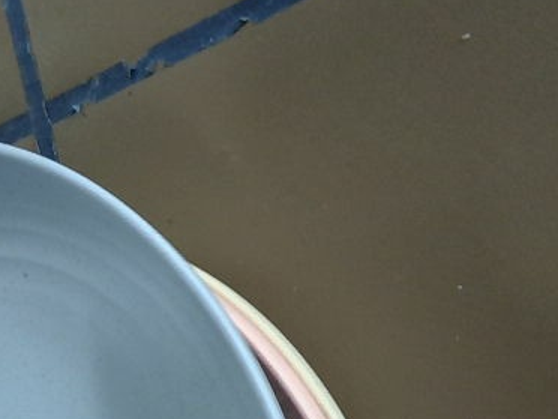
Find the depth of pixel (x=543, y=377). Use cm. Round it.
19 cm
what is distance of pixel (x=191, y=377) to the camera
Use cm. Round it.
18 cm
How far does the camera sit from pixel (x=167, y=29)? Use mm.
243 mm
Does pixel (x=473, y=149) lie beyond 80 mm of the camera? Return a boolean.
True
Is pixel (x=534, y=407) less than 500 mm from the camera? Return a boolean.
True
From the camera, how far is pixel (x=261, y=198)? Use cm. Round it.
23 cm
